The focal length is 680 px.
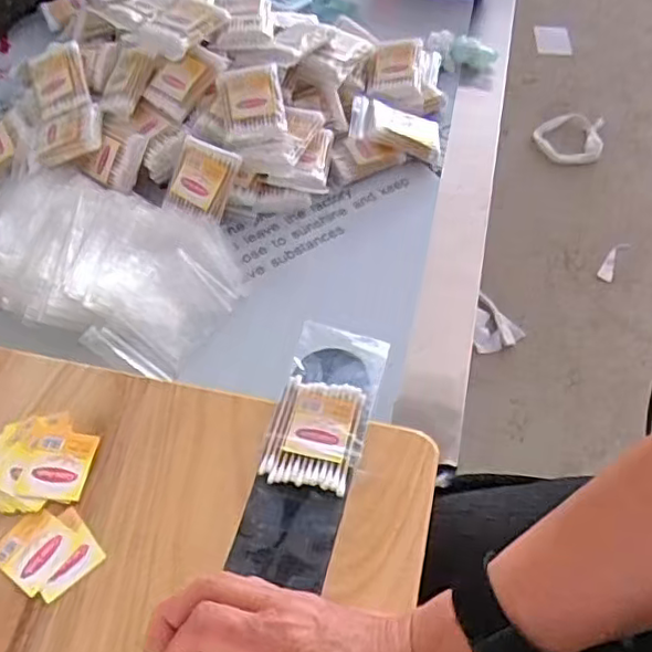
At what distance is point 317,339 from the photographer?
0.506 m

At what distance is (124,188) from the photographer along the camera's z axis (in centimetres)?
61.9

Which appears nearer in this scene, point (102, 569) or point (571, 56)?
point (102, 569)

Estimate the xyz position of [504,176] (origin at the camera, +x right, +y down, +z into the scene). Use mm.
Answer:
(340, -285, 1258)

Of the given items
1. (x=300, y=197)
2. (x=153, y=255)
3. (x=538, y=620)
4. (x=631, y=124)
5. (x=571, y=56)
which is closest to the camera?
(x=538, y=620)

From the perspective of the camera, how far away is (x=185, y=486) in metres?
0.438

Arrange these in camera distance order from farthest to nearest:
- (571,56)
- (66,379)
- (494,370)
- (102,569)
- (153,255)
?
(571,56), (494,370), (153,255), (66,379), (102,569)

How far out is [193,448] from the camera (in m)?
0.453

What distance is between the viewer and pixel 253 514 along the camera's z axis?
432 mm

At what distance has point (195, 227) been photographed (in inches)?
23.46

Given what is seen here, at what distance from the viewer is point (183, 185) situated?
1.992ft

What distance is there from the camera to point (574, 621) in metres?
0.306

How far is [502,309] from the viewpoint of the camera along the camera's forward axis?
1.129m

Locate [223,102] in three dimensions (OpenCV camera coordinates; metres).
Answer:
(-0.095, -0.210, 0.622)

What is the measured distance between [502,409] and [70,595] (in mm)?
766

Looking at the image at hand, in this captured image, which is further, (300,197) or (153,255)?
(300,197)

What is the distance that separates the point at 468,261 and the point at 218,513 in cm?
30.7

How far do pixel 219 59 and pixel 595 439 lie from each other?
771 millimetres

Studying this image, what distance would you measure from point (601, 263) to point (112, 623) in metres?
1.037

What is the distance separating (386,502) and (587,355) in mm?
767

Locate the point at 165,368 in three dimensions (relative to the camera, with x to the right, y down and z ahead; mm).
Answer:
(-129, 33, 551)

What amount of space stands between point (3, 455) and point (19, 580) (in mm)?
82
